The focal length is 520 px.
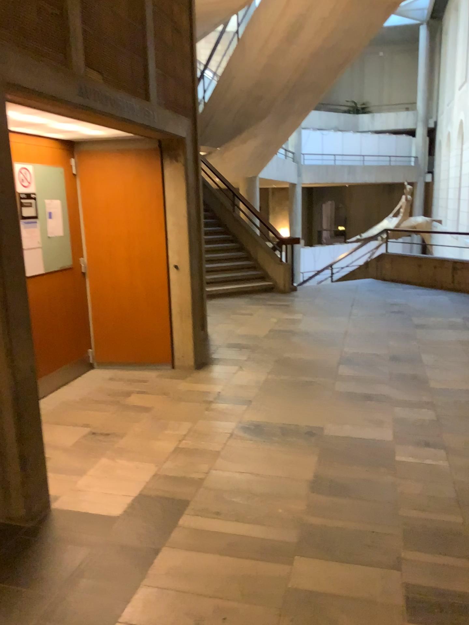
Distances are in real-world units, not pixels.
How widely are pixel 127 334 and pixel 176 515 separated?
254 centimetres

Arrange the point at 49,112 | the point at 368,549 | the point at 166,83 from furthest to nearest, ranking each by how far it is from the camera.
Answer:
the point at 166,83
the point at 49,112
the point at 368,549

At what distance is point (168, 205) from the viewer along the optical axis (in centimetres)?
459

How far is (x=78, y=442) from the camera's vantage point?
11.1ft

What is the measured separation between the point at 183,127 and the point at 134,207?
2.69 feet

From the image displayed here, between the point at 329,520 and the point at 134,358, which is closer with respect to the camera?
the point at 329,520

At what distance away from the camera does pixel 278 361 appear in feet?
16.1

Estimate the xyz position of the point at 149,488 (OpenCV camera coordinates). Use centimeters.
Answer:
(-46, 100, 283)

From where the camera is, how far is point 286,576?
215 cm

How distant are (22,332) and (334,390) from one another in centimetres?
254

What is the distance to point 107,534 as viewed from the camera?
245 centimetres

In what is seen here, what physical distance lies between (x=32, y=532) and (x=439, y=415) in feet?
8.90

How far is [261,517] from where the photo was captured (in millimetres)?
2553

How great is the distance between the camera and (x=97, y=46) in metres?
3.70

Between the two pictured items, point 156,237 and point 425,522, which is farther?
point 156,237

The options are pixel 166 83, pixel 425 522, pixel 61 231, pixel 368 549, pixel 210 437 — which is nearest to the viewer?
pixel 368 549

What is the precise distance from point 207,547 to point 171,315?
2.70 meters

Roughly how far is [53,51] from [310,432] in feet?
9.48

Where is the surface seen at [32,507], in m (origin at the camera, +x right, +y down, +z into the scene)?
(-1.00, 1.00, 2.58)

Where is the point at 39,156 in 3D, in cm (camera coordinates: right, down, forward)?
(-157, -120, 418)

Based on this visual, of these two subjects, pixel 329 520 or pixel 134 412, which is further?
pixel 134 412

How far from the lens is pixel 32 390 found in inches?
99.3

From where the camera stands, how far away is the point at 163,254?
4711mm
